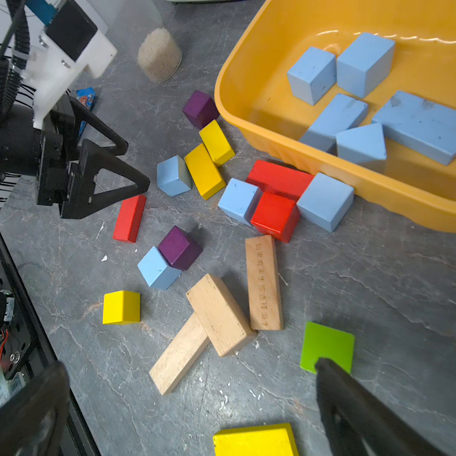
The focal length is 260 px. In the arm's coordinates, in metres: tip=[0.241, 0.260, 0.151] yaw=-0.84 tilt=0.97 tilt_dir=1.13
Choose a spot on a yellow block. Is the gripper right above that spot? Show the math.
Yellow block: at (260, 440)
Spot straight below the gripper: (277, 356)
Offset right in the image ≈ -0.015 m
Offset up in the image ≈ -0.053 m
Image right, in the arm's axes = (cos(yaw), sin(yaw)) = (cos(-0.84), sin(-0.84)) = (0.667, -0.745)
Image up, in the arm's axes = (-sin(yaw), cos(yaw)) = (0.745, 0.667)
Move = offset right × image right + offset up × image up = -0.015 × (0.667, -0.745) + (-0.053) × (0.745, 0.667) = (-0.049, -0.024) m
New position = tip + move = (0.241, 0.260) + (-0.049, -0.024) = (0.192, 0.236) m
Length of the move = √((-0.049)² + (-0.024)²) = 0.055 m
Lined up (within 0.02 m)? 0.055 ≥ 0.02, so no
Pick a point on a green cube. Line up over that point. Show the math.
Green cube: at (326, 342)
Spot straight below the gripper: (277, 356)
Offset right in the image ≈ 0.040 m
Offset up in the image ≈ 0.010 m
Image right, in the arm's axes = (cos(yaw), sin(yaw)) = (cos(-0.84), sin(-0.84)) = (0.667, -0.745)
Image up, in the arm's axes = (-sin(yaw), cos(yaw)) = (0.745, 0.667)
Move = offset right × image right + offset up × image up = 0.040 × (0.667, -0.745) + 0.010 × (0.745, 0.667) = (0.034, -0.023) m
New position = tip + move = (0.241, 0.260) + (0.034, -0.023) = (0.275, 0.237) m
Length of the move = √(0.034² + (-0.023)²) = 0.041 m
Lined up before the move (within 0.02 m)? 0.041 ≥ 0.02, so no
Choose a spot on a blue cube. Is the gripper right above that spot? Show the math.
Blue cube: at (364, 60)
Spot straight below the gripper: (277, 356)
Offset right in the image ≈ 0.103 m
Offset up in the image ≈ 0.210 m
Image right, in the arm's axes = (cos(yaw), sin(yaw)) = (cos(-0.84), sin(-0.84)) = (0.667, -0.745)
Image up, in the arm's axes = (-sin(yaw), cos(yaw)) = (0.745, 0.667)
Move = offset right × image right + offset up × image up = 0.103 × (0.667, -0.745) + 0.210 × (0.745, 0.667) = (0.225, 0.063) m
New position = tip + move = (0.241, 0.260) + (0.225, 0.063) = (0.466, 0.323) m
Length of the move = √(0.225² + 0.063²) = 0.234 m
Lined up (within 0.02 m)? 0.234 ≥ 0.02, so no
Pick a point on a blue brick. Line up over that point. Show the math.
Blue brick: at (425, 125)
Spot straight below the gripper: (277, 356)
Offset right in the image ≈ 0.129 m
Offset up in the image ≈ 0.147 m
Image right, in the arm's axes = (cos(yaw), sin(yaw)) = (cos(-0.84), sin(-0.84)) = (0.667, -0.745)
Image up, in the arm's axes = (-sin(yaw), cos(yaw)) = (0.745, 0.667)
Move = offset right × image right + offset up × image up = 0.129 × (0.667, -0.745) + 0.147 × (0.745, 0.667) = (0.196, 0.002) m
New position = tip + move = (0.241, 0.260) + (0.196, 0.002) = (0.437, 0.262) m
Length of the move = √(0.196² + 0.002²) = 0.196 m
Lined up before the move (within 0.02 m)? 0.196 ≥ 0.02, so no
